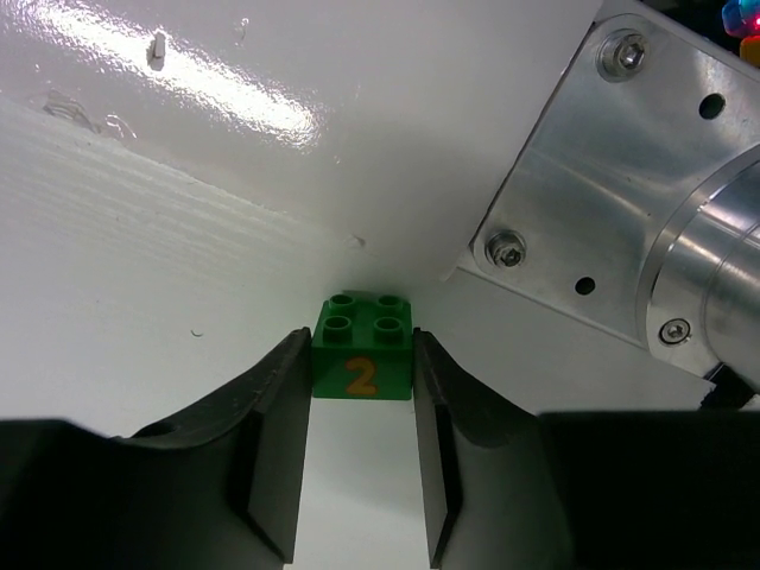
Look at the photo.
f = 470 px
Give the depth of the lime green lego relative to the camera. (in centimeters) approx. 14.3cm
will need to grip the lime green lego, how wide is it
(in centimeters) approx. 2.9cm
